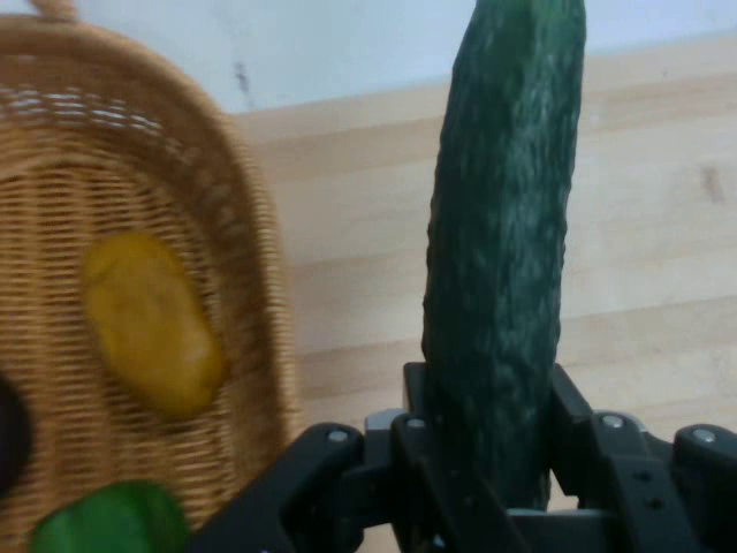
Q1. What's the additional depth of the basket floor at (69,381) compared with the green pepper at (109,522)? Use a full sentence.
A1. Relative to the camera, the basket floor at (69,381) is deeper than the green pepper at (109,522) by 3 in.

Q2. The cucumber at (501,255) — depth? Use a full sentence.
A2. The range from the camera to the cucumber at (501,255) is 6 in.

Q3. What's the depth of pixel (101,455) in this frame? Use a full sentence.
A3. By my estimate, pixel (101,455) is 14 in from the camera.

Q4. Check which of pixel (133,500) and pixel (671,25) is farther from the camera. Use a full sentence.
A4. From the camera's viewpoint, the farther of pixel (133,500) and pixel (671,25) is pixel (671,25).

